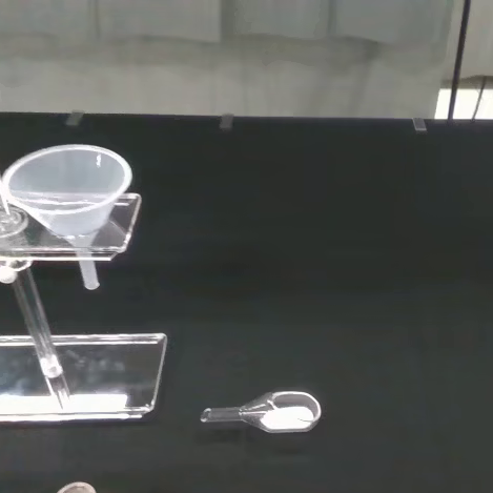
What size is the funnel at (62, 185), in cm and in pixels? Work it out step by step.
Real size ≈ 7.5 cm
Endpoints: (38, 222), (90, 145)
Size in pixels = √((90 - 38)² + (222 - 145)²) = 93 px
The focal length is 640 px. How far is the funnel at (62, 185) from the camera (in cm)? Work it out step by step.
Distance from the camera = focal length · real size / size in pixels = 640 · 7.5 / 93 = 51.6 cm
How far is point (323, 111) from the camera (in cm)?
150.1
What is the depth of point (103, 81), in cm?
143.9
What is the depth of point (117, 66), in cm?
141.9
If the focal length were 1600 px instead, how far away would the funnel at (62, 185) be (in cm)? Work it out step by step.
Distance from the camera = focal length · real size / size in pixels = 1600 · 7.5 / 93 = 129.0 cm
